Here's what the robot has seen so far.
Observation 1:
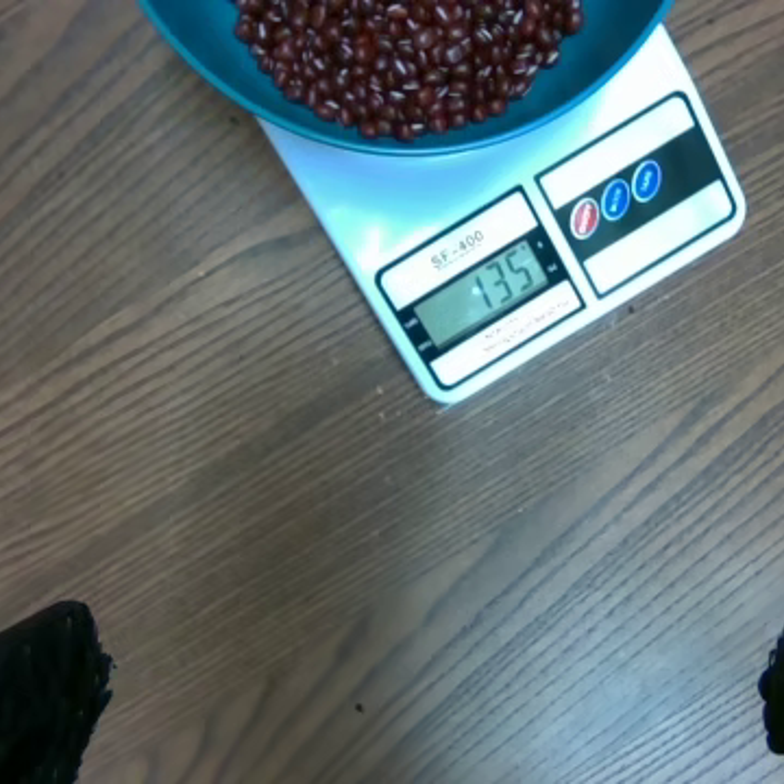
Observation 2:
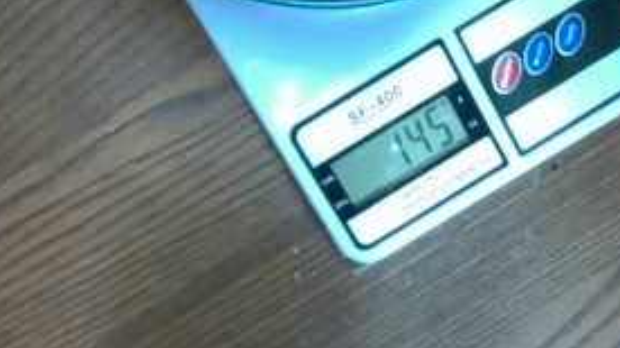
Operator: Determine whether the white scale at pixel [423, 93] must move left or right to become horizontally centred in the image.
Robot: Left
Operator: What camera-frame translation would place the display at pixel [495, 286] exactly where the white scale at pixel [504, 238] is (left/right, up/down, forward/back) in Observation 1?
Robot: Right: 0.1 in, up: 0.7 in and back: 0.2 in
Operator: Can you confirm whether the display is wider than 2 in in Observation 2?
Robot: Nope
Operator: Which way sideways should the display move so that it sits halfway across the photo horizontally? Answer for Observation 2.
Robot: Left
